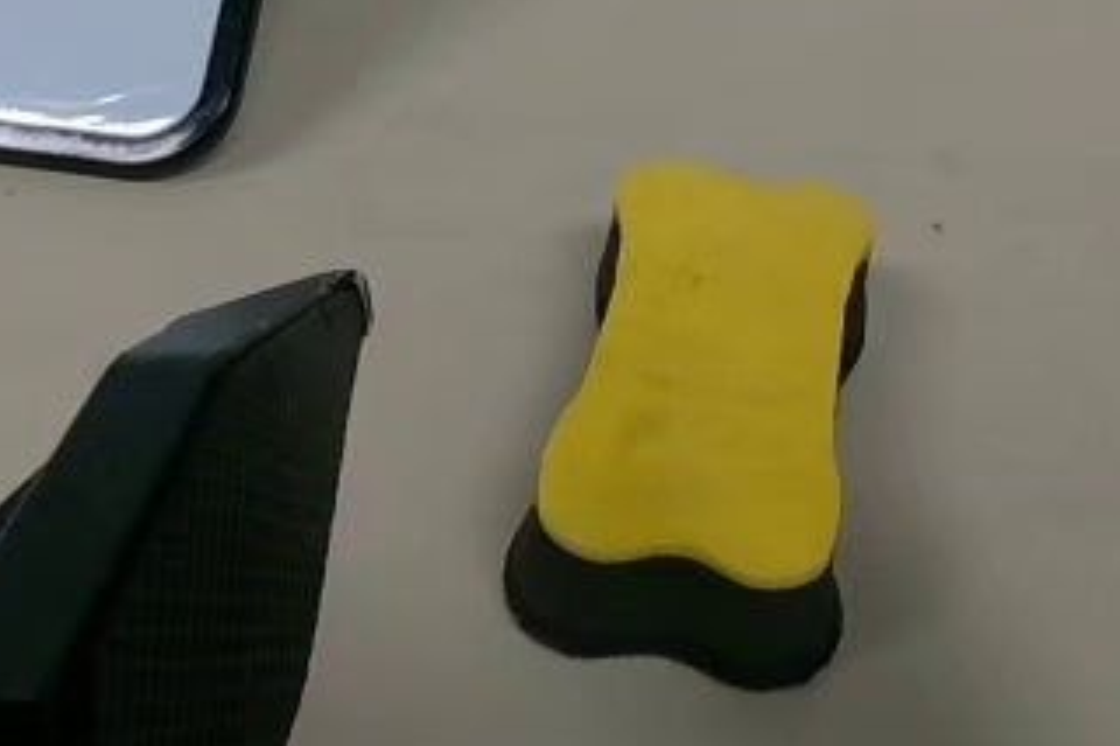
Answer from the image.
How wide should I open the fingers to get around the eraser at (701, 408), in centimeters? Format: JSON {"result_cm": 3.4}
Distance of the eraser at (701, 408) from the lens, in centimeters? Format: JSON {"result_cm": 17.6}
